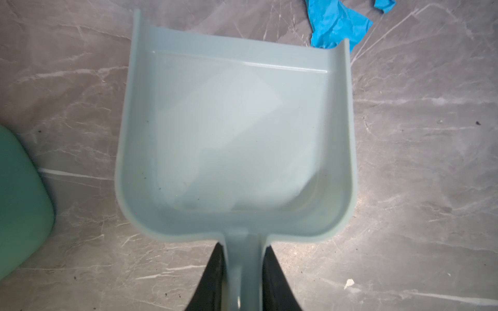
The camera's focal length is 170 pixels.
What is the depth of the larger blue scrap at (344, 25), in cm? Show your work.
Physical span ≈ 6.6 cm
Opposite edges: (309, 21), (369, 29)
Span in pixels = √((369 − 309)² + (29 − 21)²) = 61 px
Distance from the camera = focal length × physical span ÷ span in pixels = 170 × 6.6 ÷ 61 = 18.4 cm
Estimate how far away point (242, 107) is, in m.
0.11
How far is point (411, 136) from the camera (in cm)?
19.7
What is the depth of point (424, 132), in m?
0.20
